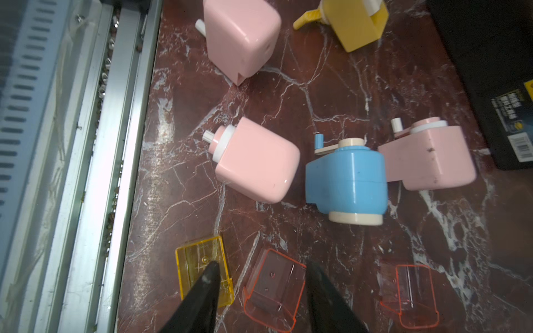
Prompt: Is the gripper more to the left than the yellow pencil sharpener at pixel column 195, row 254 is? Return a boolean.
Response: False

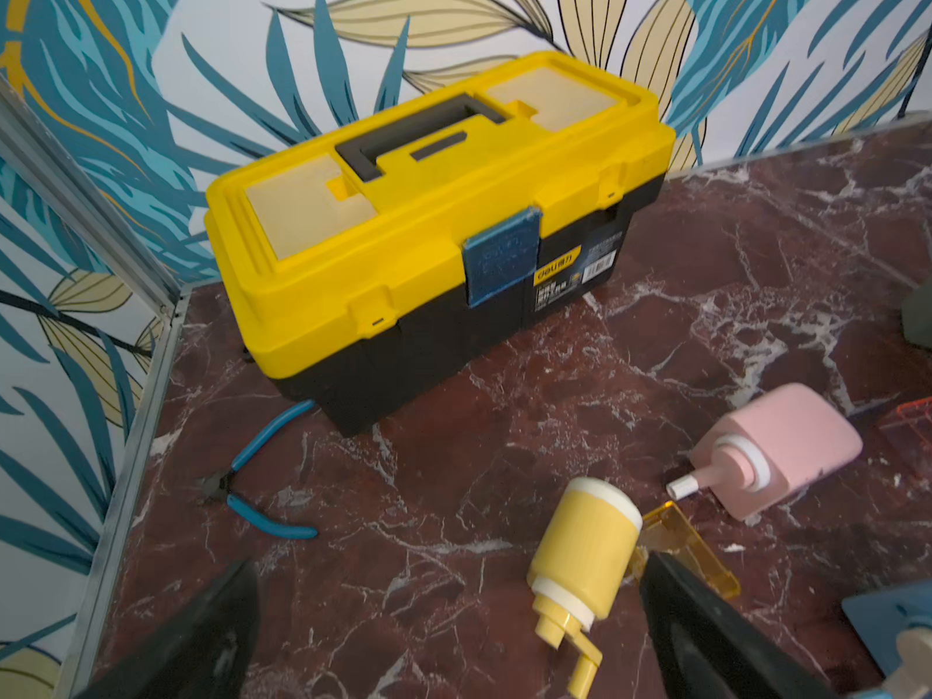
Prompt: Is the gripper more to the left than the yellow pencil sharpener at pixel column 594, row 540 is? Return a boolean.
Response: True

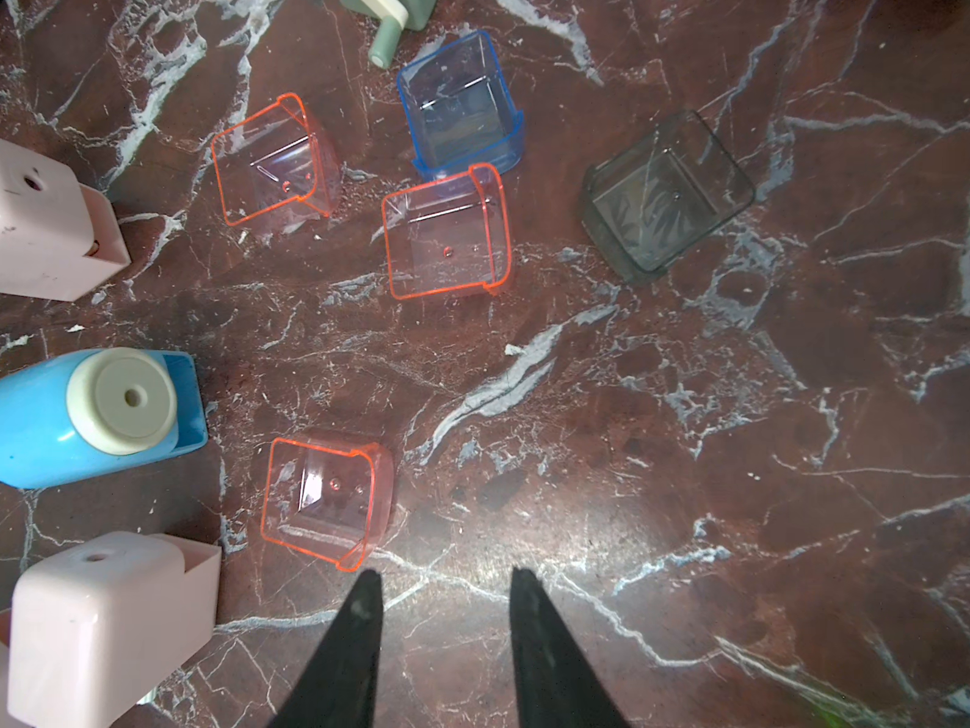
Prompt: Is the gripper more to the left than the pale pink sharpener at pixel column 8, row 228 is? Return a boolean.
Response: False

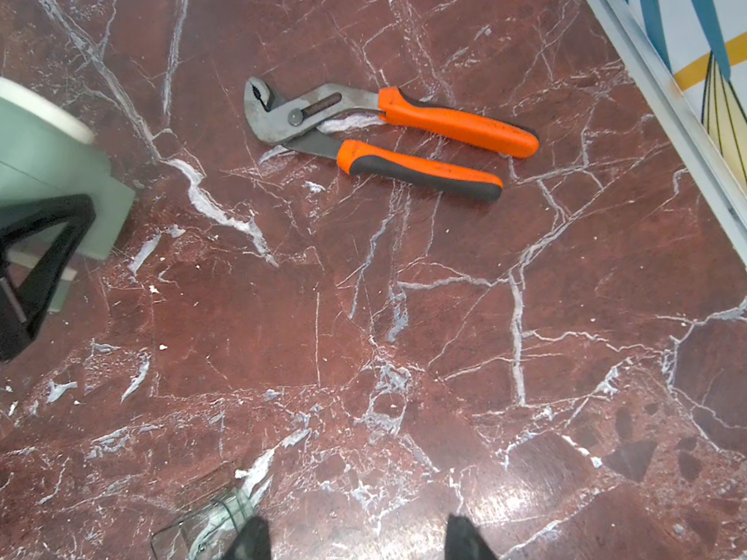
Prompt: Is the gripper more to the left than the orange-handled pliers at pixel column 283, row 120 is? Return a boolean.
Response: False

